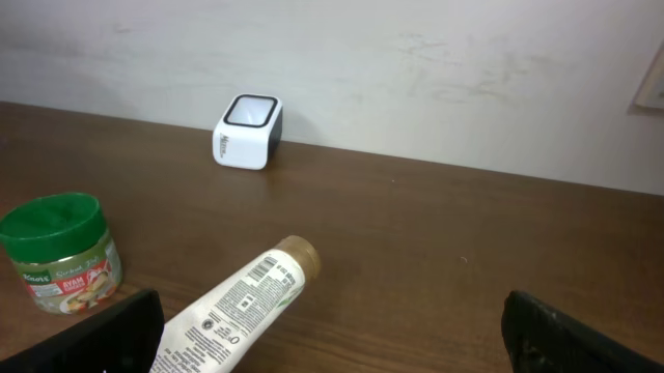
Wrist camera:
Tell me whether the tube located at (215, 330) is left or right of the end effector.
left
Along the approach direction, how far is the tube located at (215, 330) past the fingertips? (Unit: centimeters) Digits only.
10.2
